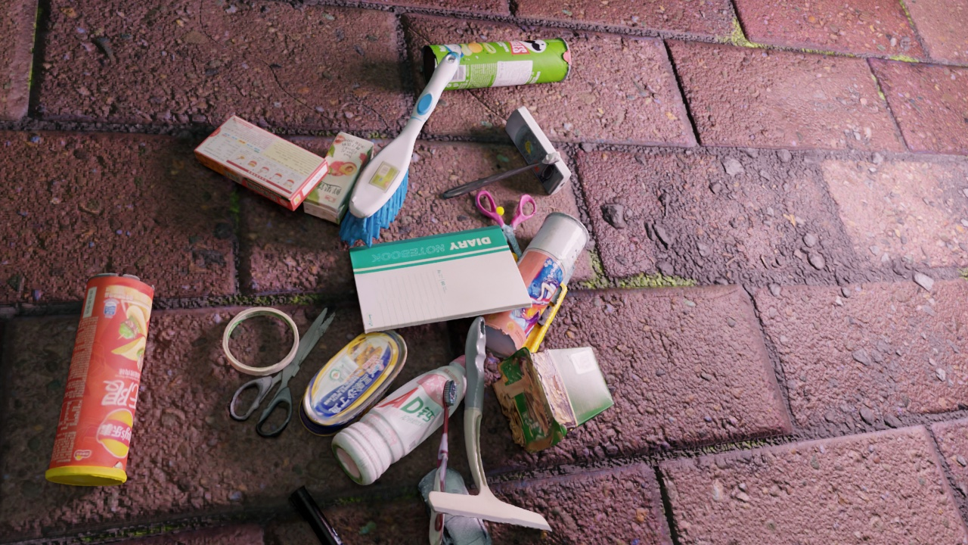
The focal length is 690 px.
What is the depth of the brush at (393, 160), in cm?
95.2
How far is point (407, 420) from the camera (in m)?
0.788
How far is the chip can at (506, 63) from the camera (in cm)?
108.6
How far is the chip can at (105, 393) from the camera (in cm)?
73.3
